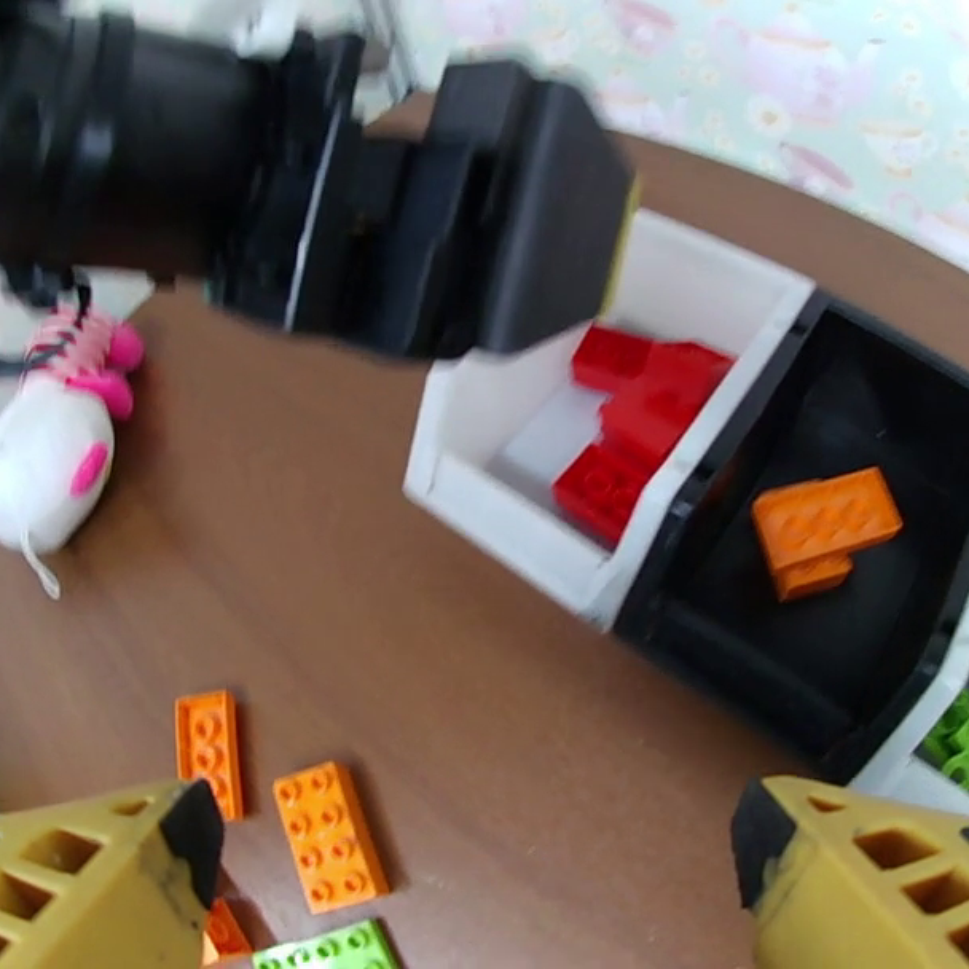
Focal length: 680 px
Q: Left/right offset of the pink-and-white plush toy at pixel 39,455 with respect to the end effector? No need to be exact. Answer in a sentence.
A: The side offset from the fingertips to the pink-and-white plush toy at pixel 39,455 works out to 28 cm left.
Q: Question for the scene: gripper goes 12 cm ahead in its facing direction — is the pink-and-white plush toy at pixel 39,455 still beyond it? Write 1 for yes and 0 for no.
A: 1
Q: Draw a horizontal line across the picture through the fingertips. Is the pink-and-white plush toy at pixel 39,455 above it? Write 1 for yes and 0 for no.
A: 1.
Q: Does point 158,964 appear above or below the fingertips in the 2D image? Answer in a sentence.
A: Point 158,964 appears below the fingertips in the 2D image.
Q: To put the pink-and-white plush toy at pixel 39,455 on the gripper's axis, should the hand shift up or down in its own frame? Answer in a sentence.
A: In the gripper's own frame, the vertical direction toward the pink-and-white plush toy at pixel 39,455 is down.
